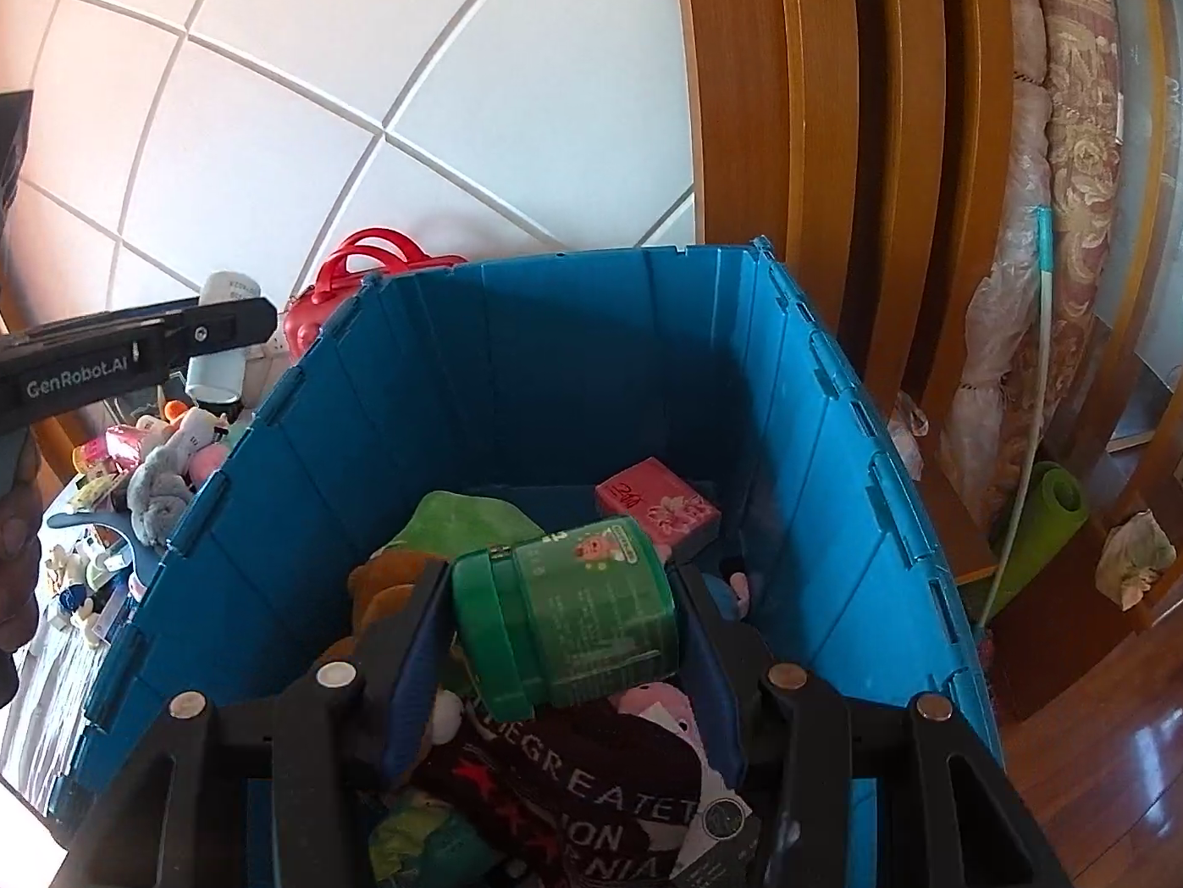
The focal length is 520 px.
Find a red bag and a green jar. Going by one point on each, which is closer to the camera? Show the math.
Red bag: at (334, 283), depth ≈ 68.1 cm
Green jar: at (569, 616), depth ≈ 10.0 cm
Comparison: 10.0 < 68.1
Closer to the camera: green jar
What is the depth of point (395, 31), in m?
0.536
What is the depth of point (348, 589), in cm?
38.7
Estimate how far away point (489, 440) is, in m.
0.636
